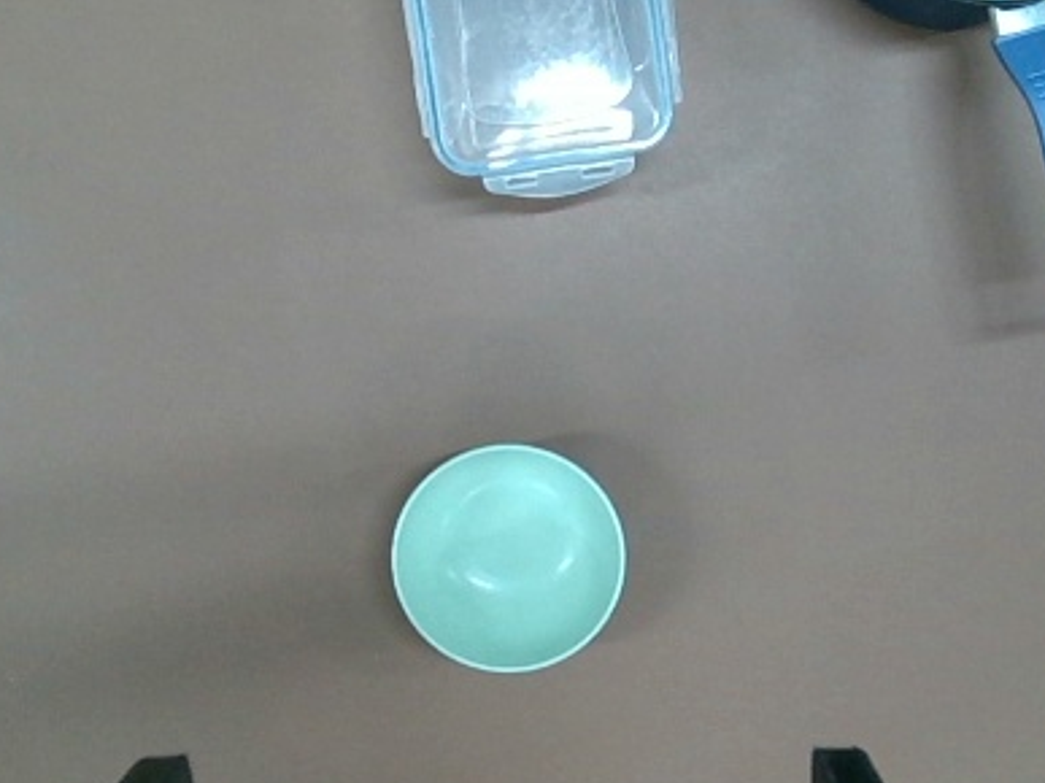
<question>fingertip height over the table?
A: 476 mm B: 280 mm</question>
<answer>A: 476 mm</answer>
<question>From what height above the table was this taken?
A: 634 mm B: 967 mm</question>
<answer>A: 634 mm</answer>
